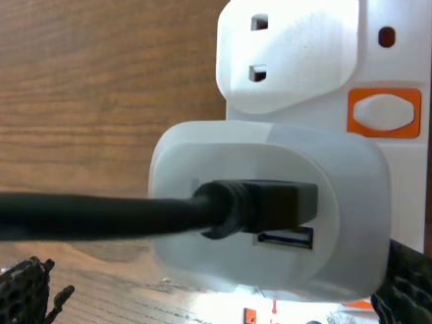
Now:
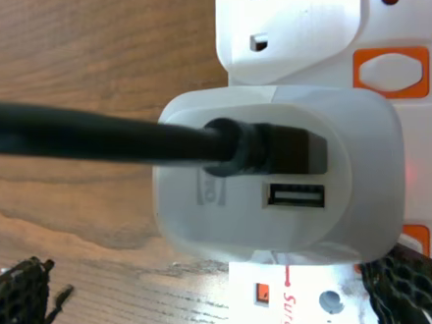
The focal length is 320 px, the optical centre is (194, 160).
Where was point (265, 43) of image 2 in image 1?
[264, 74]
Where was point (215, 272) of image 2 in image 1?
[204, 290]
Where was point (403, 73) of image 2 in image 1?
[395, 114]
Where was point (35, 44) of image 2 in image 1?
[37, 51]
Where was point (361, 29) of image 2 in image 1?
[358, 69]
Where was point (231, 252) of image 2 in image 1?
[222, 282]
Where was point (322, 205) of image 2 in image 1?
[310, 247]
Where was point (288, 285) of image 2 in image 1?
[274, 312]
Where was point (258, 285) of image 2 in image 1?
[246, 309]
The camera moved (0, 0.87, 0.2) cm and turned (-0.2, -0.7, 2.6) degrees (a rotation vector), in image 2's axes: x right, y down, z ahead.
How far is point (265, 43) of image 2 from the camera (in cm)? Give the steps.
Match in image 1: (264, 74)
Lens distortion: small
Corrected for the turn = (264, 74) rotated by (0.2, 0.7, -2.6) degrees = (264, 69)
Shift in y = 69 - 43 = 26 px
Pixels from centre = 69 - 160 = -91 px
Depth = (focal length · move down - pixels from centre · move ahead) / shift = (320 · 0.87 - (-91) · 0.2) / 26 = (278.4 - (-18.2)) / 26 = 296.6 / 26 = 11.4 cm
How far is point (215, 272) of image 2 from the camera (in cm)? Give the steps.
Match in image 1: (204, 290)
Lens distortion: small
Corrected for the turn = (204, 290) rotated by (0.2, 0.7, -2.6) degrees = (214, 288)
Shift in y = 288 - 272 = 16 px
Pixels from centre = 288 - 160 = 128 px
Depth = (focal length · move down - pixels from centre · move ahead) / shift = (320 · 0.87 - 128 · 0.2) / 16 = (278.4 - 25.6) / 16 = 252.8 / 16 = 15.8 cm
